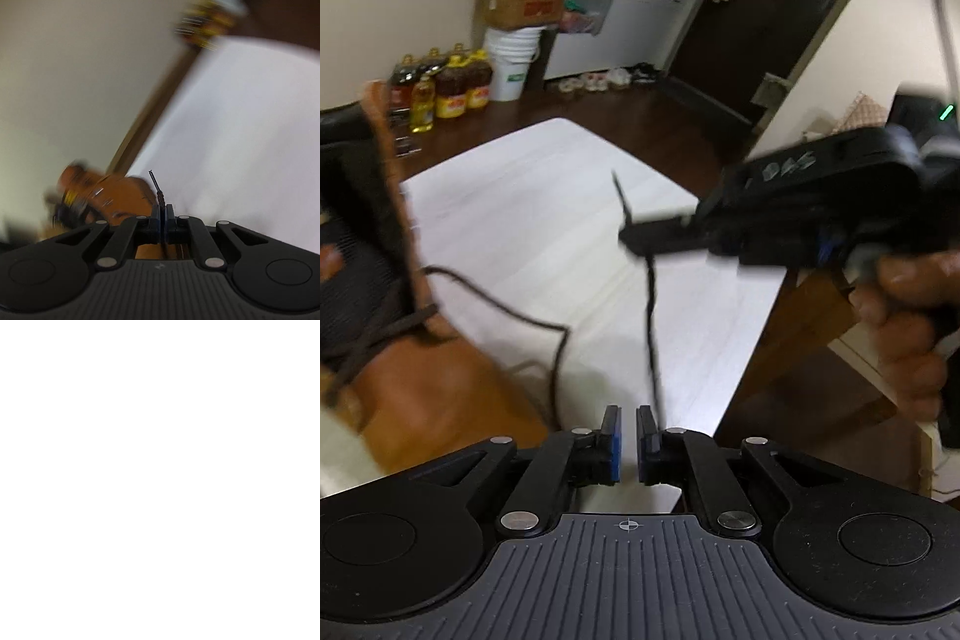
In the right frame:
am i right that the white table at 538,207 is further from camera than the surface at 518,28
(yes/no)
no
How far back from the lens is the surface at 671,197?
0.5 meters
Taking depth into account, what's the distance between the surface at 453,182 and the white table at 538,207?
0.1 meters
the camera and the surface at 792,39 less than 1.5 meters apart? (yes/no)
no
